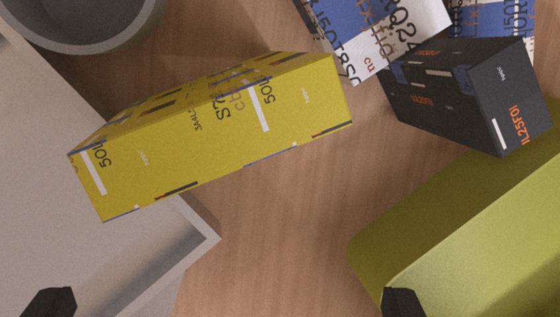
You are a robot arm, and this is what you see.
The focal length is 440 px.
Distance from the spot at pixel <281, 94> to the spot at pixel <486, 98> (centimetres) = 9.5
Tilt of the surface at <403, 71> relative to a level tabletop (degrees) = 90
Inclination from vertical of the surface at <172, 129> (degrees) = 90
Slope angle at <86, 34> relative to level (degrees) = 0
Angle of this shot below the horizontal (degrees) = 73
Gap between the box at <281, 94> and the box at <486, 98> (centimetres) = 5.8
